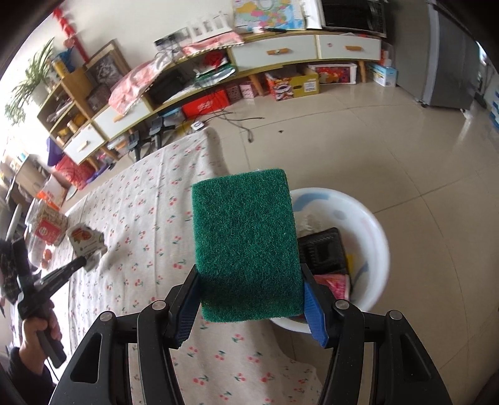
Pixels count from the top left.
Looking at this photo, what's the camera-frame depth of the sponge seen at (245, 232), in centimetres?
10.2 cm.
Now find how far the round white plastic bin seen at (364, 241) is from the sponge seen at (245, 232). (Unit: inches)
8.6 in.
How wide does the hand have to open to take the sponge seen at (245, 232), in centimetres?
5.5 cm.
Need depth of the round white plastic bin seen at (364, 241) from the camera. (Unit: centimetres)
24.1 cm.
